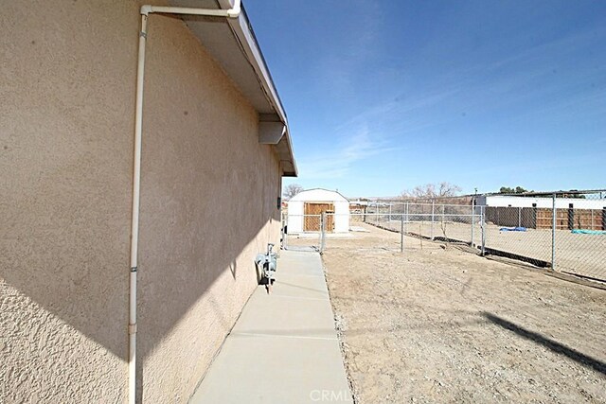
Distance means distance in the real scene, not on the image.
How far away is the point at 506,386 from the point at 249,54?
3.77m

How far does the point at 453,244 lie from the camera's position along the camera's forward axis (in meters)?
13.3

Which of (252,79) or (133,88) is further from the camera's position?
(252,79)

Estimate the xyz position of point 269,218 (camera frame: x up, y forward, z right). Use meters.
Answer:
(-0.42, 7.34, -0.87)

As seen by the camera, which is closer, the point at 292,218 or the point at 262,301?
the point at 262,301

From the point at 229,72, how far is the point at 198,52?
2.22 feet

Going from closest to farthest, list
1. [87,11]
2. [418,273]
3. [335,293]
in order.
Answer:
1. [87,11]
2. [335,293]
3. [418,273]

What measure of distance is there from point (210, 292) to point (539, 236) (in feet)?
80.3

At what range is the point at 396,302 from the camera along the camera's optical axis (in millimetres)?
5137

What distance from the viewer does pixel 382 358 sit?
320 centimetres

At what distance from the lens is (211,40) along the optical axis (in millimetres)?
2221

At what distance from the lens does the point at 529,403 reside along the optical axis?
249cm

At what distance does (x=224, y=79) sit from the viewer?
292 cm

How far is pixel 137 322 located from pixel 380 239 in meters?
15.8

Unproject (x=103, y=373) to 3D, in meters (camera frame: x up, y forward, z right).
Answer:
(-0.78, 1.29, -0.90)

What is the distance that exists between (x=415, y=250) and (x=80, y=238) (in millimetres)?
12013

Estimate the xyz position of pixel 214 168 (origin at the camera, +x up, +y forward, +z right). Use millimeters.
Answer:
(314, 2689, -839)

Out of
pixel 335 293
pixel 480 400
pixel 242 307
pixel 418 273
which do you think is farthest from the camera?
pixel 418 273

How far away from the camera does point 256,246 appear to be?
17.5 ft

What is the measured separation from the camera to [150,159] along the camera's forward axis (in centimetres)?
161

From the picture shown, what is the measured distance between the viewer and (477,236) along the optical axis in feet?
61.0

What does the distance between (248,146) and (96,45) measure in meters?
2.91

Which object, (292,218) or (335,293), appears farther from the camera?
(292,218)
